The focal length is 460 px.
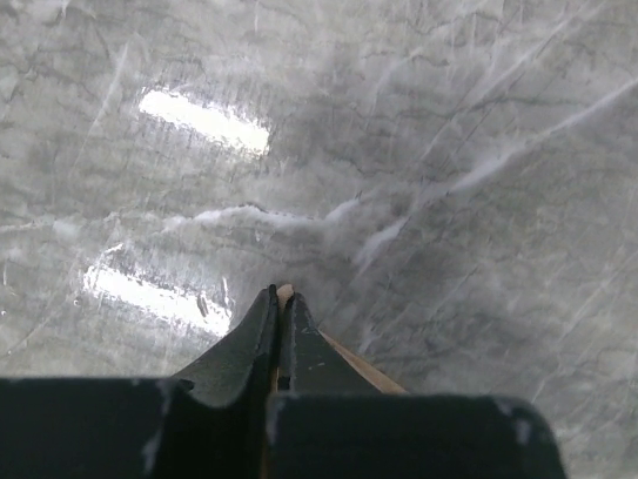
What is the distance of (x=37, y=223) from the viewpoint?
0.478 feet

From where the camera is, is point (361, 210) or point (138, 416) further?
point (361, 210)

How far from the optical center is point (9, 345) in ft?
0.505

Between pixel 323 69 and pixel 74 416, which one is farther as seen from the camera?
pixel 323 69

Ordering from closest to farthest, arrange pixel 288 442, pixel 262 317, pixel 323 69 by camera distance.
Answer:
pixel 288 442, pixel 262 317, pixel 323 69

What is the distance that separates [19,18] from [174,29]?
0.046 metres

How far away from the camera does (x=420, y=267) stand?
0.151m

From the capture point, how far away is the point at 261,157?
14.3 cm

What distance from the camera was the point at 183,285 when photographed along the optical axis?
15.1cm

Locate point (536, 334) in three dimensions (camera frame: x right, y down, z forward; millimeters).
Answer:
(73, 32, 156)

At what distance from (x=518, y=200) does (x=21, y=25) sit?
0.160 m

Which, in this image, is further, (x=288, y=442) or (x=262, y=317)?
(x=262, y=317)

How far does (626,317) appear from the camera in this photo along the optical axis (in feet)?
0.509

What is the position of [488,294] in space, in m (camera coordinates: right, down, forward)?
(0.056, 0.018, 0.153)

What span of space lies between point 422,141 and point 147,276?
0.098m

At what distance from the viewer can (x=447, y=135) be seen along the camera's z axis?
5.60 inches

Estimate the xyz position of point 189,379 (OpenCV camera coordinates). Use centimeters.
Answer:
(-2.2, 2.4, 7.7)

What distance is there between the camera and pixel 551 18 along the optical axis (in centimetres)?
13.6

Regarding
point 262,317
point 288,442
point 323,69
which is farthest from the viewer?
point 323,69

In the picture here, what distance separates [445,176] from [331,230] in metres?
0.039

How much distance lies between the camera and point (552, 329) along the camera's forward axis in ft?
0.510

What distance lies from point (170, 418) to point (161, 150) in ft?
0.389

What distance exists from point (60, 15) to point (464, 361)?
16.8 centimetres
